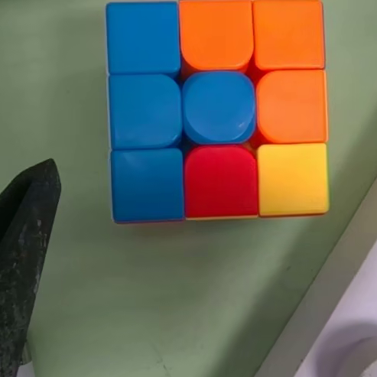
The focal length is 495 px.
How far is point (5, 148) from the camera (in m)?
0.179
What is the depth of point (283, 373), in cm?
16.1
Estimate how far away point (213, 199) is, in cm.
12.5
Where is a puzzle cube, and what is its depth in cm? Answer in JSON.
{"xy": [217, 109], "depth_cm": 12.5}
